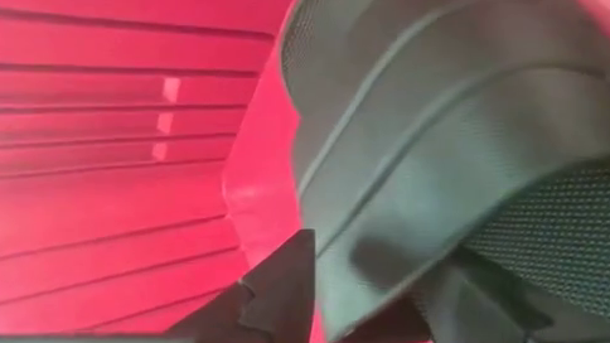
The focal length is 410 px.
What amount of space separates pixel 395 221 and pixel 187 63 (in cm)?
19.5

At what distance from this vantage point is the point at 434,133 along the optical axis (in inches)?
3.90

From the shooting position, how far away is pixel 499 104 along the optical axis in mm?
92

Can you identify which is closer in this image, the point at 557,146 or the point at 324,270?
the point at 557,146

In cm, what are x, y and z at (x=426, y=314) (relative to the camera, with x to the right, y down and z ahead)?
(3.0, 3.5, 9.8)

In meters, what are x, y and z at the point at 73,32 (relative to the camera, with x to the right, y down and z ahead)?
(-0.113, -0.068, 0.212)

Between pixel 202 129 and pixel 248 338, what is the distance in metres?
0.263

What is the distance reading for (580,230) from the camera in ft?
0.297

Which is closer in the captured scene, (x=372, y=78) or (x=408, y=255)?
(x=408, y=255)

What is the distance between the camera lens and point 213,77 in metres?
0.270

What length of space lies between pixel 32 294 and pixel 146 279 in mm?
70

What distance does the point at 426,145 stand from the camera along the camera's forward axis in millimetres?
100

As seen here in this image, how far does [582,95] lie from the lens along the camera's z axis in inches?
3.60

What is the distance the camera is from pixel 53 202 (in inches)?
11.73

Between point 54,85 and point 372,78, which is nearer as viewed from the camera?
point 372,78

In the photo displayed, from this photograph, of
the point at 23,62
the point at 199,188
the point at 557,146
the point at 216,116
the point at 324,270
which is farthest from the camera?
the point at 199,188

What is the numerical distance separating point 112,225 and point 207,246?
2.85 inches

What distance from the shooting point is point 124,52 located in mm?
233

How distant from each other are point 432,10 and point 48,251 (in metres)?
0.298

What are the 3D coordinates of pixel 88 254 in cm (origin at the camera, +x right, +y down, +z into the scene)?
(-15.6, 6.0, 30.7)

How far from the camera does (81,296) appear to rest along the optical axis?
29.1cm

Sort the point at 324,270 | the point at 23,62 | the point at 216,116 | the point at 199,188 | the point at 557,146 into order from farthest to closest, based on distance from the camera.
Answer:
the point at 199,188 > the point at 216,116 > the point at 23,62 > the point at 324,270 > the point at 557,146

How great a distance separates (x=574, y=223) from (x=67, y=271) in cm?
31.2
